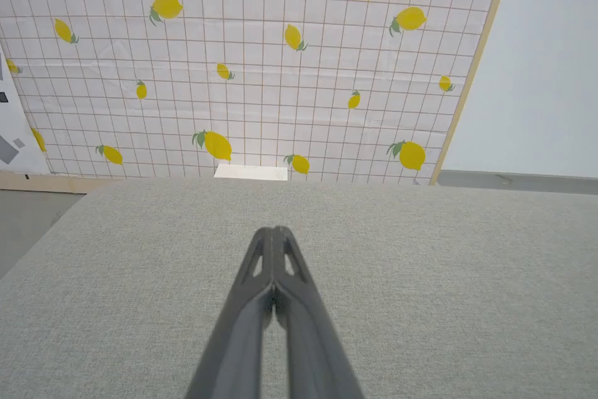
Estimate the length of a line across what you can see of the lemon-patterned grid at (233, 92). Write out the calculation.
True span ~ 126.7 cm
Endpoints: (19, 92), (460, 92)
Span in pixels = 460 - 19 = 441 px
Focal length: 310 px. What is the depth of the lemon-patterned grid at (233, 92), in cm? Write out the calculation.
Distance = focal length * true span / span in pixels = 310 * 126.7 / 441 = 89.1 cm
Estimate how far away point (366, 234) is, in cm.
34.4
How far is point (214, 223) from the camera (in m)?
0.372
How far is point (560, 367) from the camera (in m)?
0.215
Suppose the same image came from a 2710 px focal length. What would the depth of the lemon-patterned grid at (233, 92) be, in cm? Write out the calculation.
Distance = focal length * true span / span in pixels = 2710 * 126.7 / 441 = 778.6 cm
